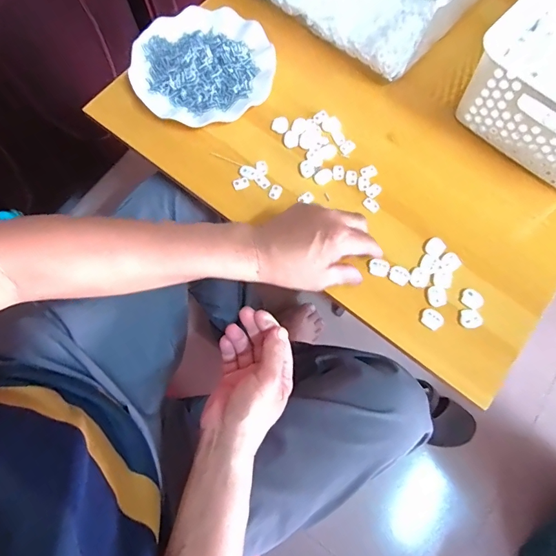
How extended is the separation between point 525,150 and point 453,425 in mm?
584

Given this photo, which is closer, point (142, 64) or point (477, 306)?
point (477, 306)

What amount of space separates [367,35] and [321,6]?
0.258ft

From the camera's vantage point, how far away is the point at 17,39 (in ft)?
2.63

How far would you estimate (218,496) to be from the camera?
33.2 cm

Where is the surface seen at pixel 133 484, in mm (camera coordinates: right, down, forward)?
(-135, 193, 368)

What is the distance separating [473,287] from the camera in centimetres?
43.9

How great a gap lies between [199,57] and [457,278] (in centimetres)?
42.1

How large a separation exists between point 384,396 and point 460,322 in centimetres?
11.7

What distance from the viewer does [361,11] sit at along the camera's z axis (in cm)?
50.8

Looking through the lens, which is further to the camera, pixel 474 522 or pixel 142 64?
pixel 474 522

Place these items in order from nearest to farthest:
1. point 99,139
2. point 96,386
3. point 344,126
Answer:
1. point 96,386
2. point 344,126
3. point 99,139

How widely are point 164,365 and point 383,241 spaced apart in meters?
0.32

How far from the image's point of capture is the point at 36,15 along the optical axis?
0.79 m

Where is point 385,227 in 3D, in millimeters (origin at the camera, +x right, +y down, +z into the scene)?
(127, -60, 460)

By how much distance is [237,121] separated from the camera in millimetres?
496

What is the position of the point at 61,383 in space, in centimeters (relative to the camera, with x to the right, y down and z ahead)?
(-23.8, 11.6, 42.8)

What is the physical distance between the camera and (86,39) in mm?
871

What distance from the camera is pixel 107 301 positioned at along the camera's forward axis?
494mm

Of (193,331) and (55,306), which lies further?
(193,331)

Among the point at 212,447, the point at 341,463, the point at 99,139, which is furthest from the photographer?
the point at 99,139

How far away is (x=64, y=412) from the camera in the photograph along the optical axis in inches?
14.48

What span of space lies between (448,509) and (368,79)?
934mm
